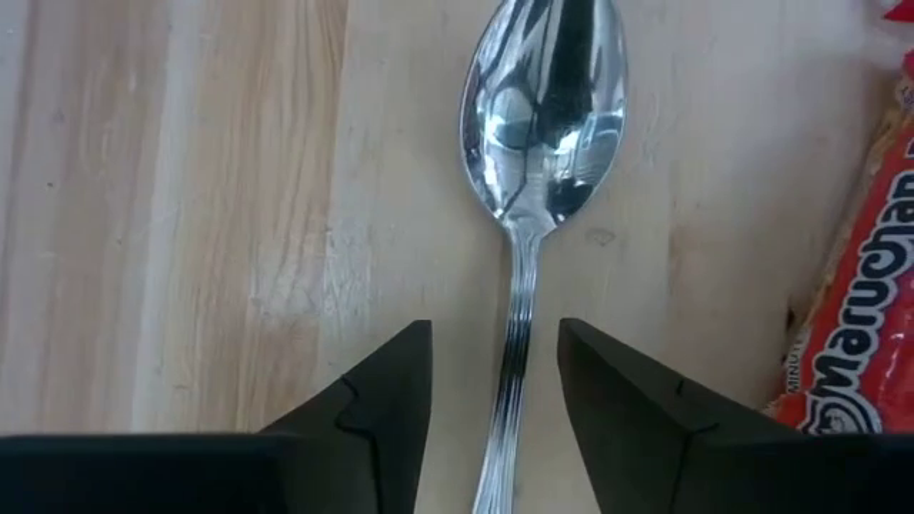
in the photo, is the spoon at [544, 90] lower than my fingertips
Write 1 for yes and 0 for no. 0
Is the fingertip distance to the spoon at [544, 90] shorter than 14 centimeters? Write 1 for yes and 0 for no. 1
